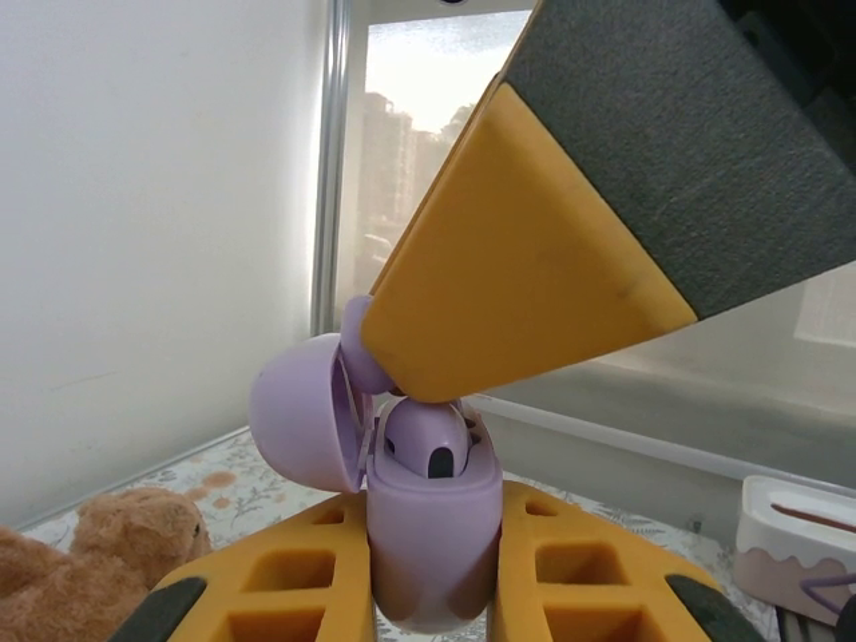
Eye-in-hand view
Q: camera frame is x right, y up, z forward. where is the teddy bear, in centimeters?
A: [-23.5, -17.6, 42.8]
Q: What is the position of the earbud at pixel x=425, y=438 expressed in the camera frame? Axes: x right, y up, z forward. Answer in centimeters.
A: [0.1, -1.7, 7.6]
